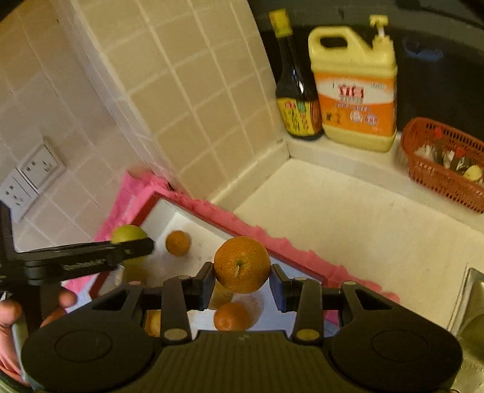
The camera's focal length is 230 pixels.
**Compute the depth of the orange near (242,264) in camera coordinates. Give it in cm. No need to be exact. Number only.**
12

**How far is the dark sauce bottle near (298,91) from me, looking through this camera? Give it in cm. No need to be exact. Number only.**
36

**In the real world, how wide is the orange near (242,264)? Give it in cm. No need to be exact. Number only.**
3

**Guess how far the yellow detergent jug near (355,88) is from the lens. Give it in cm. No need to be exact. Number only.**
28

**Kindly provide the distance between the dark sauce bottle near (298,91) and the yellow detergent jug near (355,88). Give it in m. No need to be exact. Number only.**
0.11

